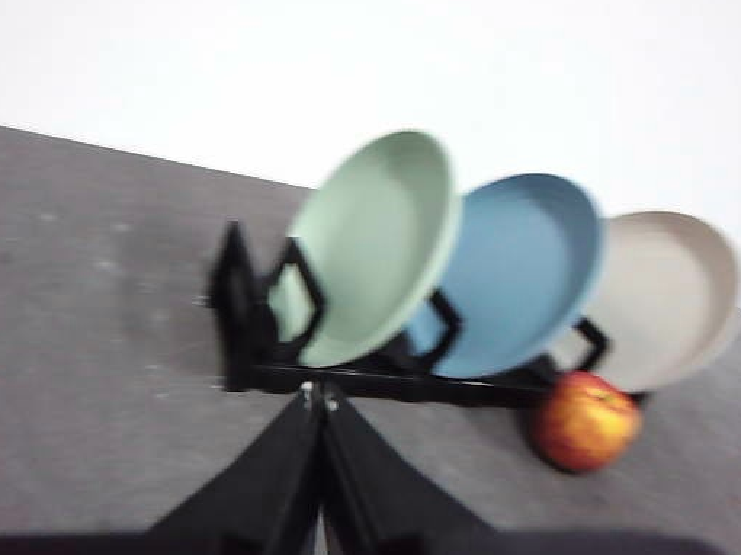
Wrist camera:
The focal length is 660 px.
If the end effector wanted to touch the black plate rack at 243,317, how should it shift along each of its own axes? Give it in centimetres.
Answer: 5.4 centimetres to the left, then 11.9 centimetres down, then 31.5 centimetres forward
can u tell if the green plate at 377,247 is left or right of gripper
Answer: Right
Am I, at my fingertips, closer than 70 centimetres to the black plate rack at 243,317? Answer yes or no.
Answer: Yes
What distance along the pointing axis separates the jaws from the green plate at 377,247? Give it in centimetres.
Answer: Approx. 39.1 centimetres
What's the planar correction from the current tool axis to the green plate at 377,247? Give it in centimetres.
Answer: 4.5 centimetres to the right, then 9.3 centimetres down
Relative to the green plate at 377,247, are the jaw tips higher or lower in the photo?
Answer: Lower
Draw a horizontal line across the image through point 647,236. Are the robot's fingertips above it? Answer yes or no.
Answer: No
